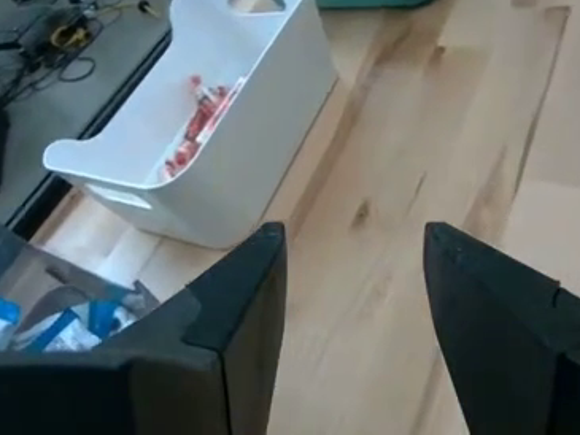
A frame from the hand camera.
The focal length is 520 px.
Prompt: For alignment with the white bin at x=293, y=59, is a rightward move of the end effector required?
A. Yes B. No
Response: B. No

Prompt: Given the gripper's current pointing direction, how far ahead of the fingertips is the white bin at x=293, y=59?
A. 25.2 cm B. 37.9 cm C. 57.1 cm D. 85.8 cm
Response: A. 25.2 cm

